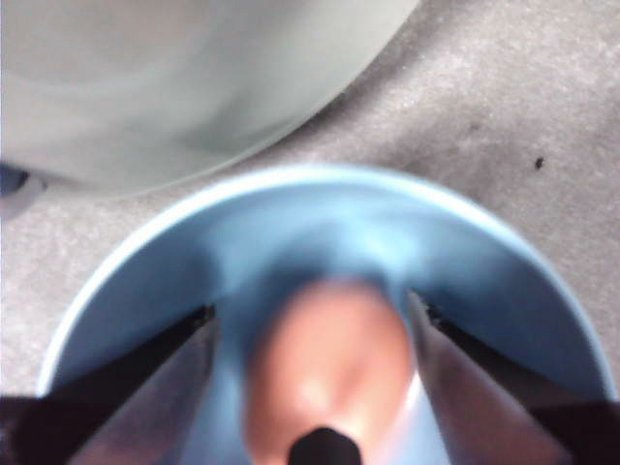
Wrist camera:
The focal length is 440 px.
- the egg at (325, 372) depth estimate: 11.1 cm
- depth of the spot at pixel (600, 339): 14.2 cm
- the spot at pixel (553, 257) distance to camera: 14.4 cm
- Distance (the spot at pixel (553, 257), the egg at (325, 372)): 8.7 cm
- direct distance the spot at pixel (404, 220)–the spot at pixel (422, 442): 6.6 cm
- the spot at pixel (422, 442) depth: 12.6 cm
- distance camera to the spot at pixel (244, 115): 13.4 cm
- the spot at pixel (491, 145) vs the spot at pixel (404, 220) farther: the spot at pixel (491, 145)
